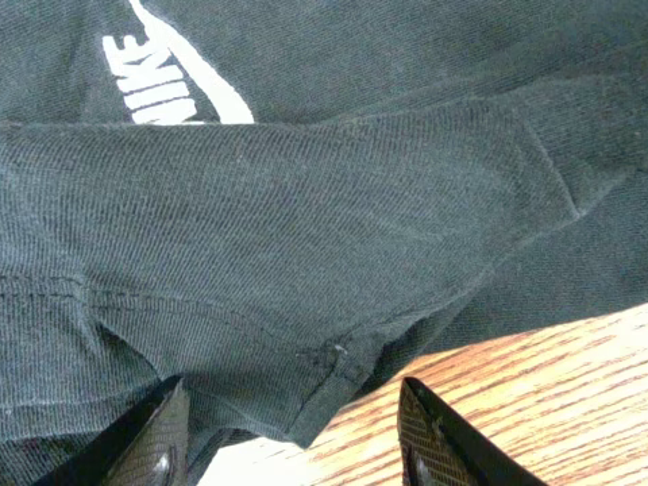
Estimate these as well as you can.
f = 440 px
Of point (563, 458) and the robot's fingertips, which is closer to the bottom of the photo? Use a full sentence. Point (563, 458) is closer to the bottom edge than the robot's fingertips.
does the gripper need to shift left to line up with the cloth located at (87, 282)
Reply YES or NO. YES
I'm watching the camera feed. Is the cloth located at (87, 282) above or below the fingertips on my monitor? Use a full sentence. In the image, the cloth located at (87, 282) is above the fingertips.
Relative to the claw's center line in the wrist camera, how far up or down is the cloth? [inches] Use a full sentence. The gripper's vertical error to the cloth, expressed in its own frame, is 1.0 in up.
